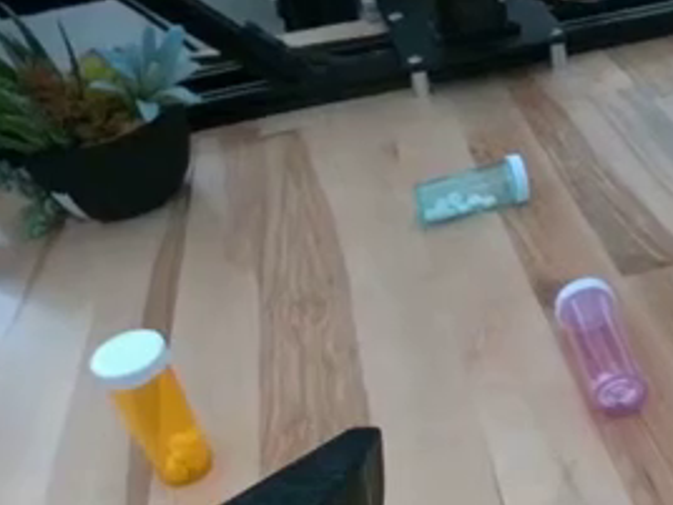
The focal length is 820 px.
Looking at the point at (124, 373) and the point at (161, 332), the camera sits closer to the point at (124, 373).
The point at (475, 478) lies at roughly 301 millimeters from the camera.
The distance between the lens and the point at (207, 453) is 341 millimeters.
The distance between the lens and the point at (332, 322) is 405 millimeters.
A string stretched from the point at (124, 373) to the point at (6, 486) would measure 99 millimeters.
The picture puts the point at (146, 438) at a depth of 328 millimeters.
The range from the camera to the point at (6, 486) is 363 millimeters.
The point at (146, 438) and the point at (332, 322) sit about 110 millimeters from each other.
